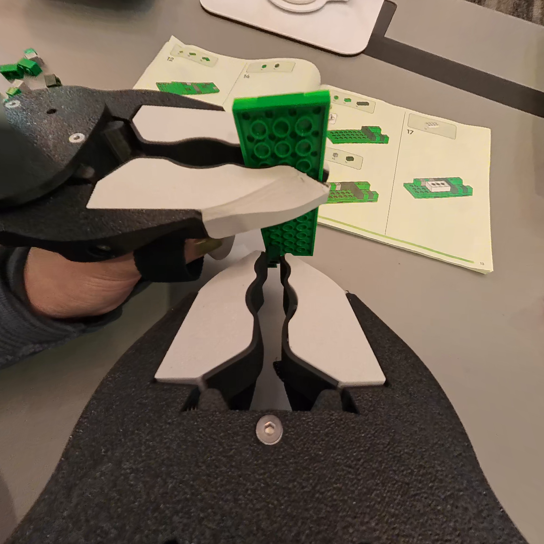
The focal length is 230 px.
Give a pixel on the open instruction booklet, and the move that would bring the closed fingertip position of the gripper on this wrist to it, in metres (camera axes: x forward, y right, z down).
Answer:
(427, 176), offset (0.091, 0.159, -0.088)

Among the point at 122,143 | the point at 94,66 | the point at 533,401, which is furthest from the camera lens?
the point at 94,66

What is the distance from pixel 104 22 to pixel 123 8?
0.115 ft

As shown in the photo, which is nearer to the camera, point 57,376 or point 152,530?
point 152,530

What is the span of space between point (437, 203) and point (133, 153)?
0.845 ft

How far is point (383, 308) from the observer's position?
19.2 centimetres

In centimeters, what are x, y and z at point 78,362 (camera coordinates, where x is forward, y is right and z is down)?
(16.6, -14.1, 6.6)

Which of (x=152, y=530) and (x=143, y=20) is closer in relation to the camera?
(x=152, y=530)

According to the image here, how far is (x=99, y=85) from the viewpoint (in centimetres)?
24.7

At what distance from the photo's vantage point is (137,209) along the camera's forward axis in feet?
0.265

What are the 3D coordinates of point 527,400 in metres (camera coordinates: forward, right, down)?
(0.177, 0.198, 0.099)

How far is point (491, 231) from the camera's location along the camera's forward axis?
0.723ft

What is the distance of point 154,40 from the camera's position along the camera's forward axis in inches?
10.73

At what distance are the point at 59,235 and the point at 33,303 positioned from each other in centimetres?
8.3

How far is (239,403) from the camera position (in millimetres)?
165

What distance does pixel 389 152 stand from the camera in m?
0.241

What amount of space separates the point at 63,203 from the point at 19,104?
6.3cm

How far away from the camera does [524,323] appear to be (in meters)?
0.195
